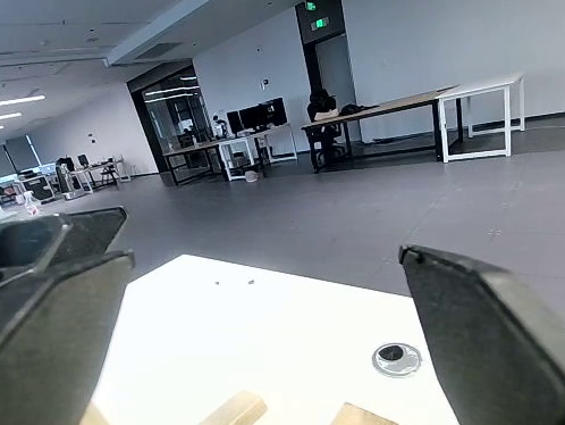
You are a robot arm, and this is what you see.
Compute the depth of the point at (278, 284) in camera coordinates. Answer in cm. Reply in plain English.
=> The point at (278, 284) appears at a camera distance of 55.1 cm.
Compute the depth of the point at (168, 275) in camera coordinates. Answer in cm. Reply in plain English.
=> The point at (168, 275) appears at a camera distance of 71.1 cm.
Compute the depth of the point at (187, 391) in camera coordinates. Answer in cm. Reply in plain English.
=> The point at (187, 391) appears at a camera distance of 39.8 cm.
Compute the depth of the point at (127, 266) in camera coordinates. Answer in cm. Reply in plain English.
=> The point at (127, 266) appears at a camera distance of 8.7 cm.
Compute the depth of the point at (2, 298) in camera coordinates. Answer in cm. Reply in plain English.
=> The point at (2, 298) appears at a camera distance of 6.3 cm.
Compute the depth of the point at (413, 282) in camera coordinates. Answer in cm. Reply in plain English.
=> The point at (413, 282) appears at a camera distance of 9.4 cm.
